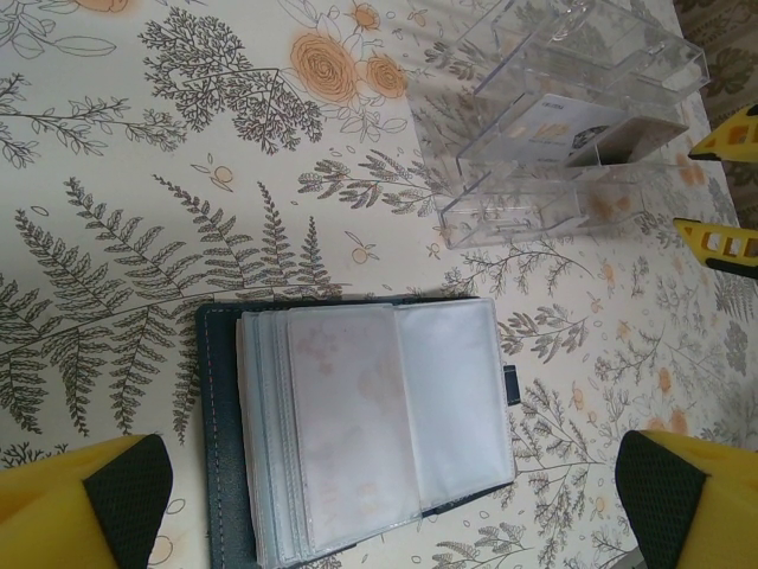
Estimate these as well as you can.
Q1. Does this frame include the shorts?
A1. No

Q2. Where in the image can you see the dark navy card holder? Write "None" for anything that's not in the picture.
A2. <355, 440>

